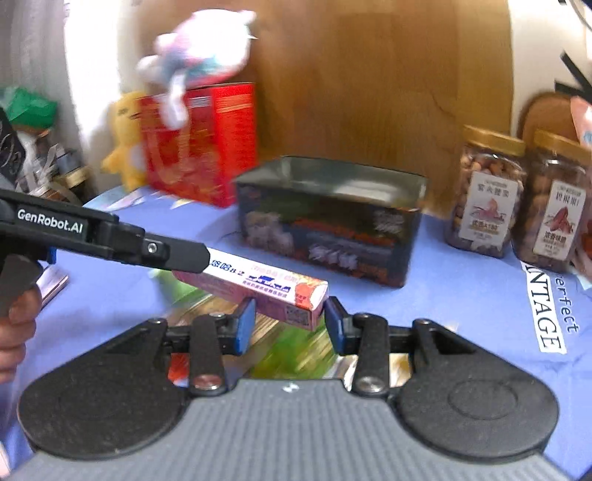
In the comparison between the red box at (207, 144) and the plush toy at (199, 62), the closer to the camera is the plush toy.
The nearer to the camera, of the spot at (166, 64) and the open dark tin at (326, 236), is the open dark tin at (326, 236).
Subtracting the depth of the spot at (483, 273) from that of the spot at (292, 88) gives 6.1 inches.
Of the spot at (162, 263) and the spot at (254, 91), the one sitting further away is the spot at (254, 91).
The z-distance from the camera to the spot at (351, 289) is 10.0 inches.
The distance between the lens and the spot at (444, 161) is 14.0 inches.
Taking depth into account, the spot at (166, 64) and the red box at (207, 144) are 5.7 inches apart.
